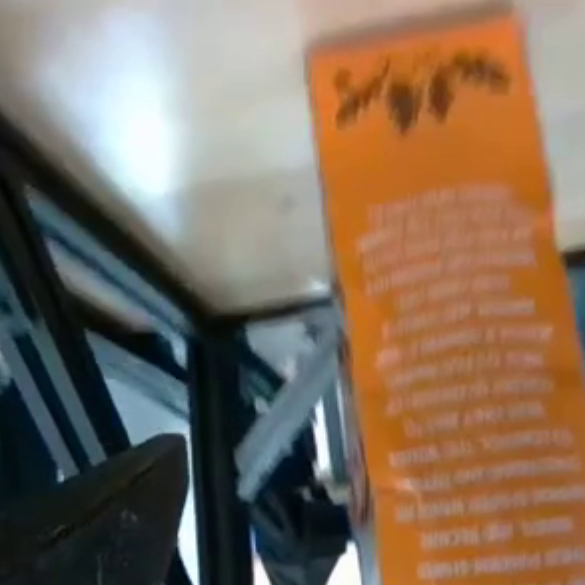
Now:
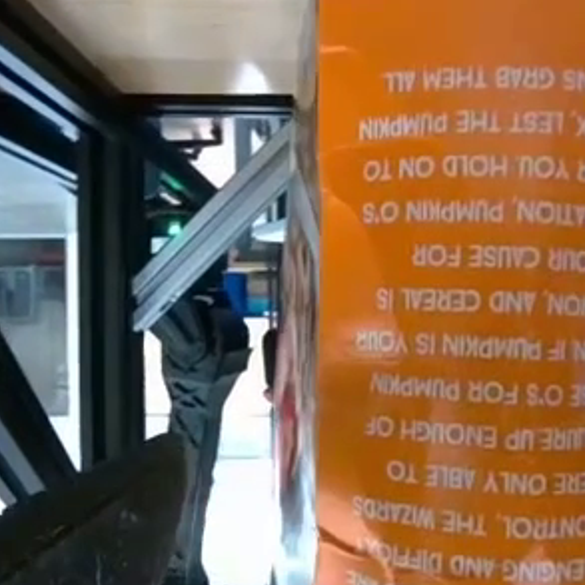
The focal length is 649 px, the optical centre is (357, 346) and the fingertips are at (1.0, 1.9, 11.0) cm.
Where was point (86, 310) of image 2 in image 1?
[201, 495]
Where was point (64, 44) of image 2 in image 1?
[178, 280]
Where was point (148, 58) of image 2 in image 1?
[232, 280]
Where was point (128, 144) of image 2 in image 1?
[223, 349]
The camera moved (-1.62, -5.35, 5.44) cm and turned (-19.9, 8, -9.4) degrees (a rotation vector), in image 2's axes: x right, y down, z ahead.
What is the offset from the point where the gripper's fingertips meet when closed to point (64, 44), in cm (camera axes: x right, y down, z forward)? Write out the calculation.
Same point in image 1: (178, 280)
Lens distortion: small
Corrected for the turn = (178, 280) rotated by (19.9, -8, 9.4) degrees = (84, -20)
Parallax in y = -20 - 44 = -64 px
Pixels from centre = -20 - 346 = -366 px
Depth = (focal length * move down - pixels from centre * move ahead) / parallax = (649 * (-5.35) - (-366) * 5.44) / (-64) = (-3472.15 - (-1991.04)) / (-64) = -1481.11 / (-64) = 23.1 cm
Right of the camera ~ -10.5 cm
Down from the camera ~ -10.9 cm
From the fingertips = (right, down, depth) - fingertips = (-10.5, -10.9, 23.1) - (1.0, 1.9, 11.0) = (-11.5, -12.8, 12.1) cm
Between the fingers? no
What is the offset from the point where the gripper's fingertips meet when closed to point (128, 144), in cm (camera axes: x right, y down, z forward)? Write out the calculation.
Same point in image 1: (223, 349)
Lens distortion: small
Corrected for the turn = (223, 349) rotated by (19.9, -8, 9.4) degrees = (133, 77)
Parallax in y = 77 - 144 = -67 px
Pixels from centre = 77 - 346 = -269 px
Depth = (focal length * move down - pixels from centre * move ahead) / parallax = (649 * (-5.35) - (-269) * 5.44) / (-67) = (-3472.15 - (-1463.36)) / (-67) = -2008.79 / (-67) = 30.0 cm
Right of the camera = (x - centre x) * depth / focal length = (128 - 357) * 30.0 / 649 = -10.6 cm
Down from the camera = (y - centre y) * depth / focal length = (144 - 346) * 30.0 / 649 = -9.3 cm
From the fingertips = (right, down, depth) - fingertips = (-10.6, -9.3, 30.0) - (1.0, 1.9, 11.0) = (-11.6, -11.2, 19.0) cm
Between the fingers? no
